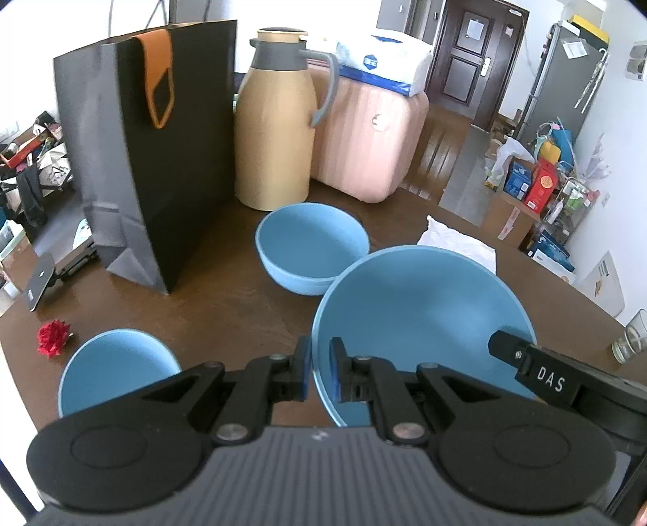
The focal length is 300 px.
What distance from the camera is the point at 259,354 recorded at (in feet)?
1.17

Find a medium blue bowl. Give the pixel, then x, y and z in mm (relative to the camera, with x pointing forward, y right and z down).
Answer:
[311,247], at (468, -14, -36)

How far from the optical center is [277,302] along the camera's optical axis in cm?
41.4

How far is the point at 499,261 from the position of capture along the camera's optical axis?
54.1cm

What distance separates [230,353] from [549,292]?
0.62m

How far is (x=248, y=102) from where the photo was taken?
0.41 m

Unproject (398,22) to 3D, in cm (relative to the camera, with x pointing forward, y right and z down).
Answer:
(223.3, 79.0, -251.8)

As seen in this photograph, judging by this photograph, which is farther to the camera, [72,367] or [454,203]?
[454,203]

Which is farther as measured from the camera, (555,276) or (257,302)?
(555,276)

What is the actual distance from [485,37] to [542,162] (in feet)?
10.52

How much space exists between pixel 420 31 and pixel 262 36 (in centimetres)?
408.2

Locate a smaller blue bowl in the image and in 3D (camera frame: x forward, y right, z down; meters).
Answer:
(113, 368), at (0.269, -0.233, 0.110)

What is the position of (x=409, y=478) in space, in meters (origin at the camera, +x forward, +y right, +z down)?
(0.044, 0.016, 0.037)

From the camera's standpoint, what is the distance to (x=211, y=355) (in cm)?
34.5

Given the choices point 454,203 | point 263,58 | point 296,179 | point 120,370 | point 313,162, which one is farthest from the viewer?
point 454,203

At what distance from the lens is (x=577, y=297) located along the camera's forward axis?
507mm

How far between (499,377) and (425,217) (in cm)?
47.2

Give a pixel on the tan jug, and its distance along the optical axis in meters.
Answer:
(275, 134), 0.435 meters

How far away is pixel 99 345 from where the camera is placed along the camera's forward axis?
0.831 ft

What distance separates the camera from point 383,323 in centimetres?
22.1

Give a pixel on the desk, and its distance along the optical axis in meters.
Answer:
(227, 299), 0.404 meters
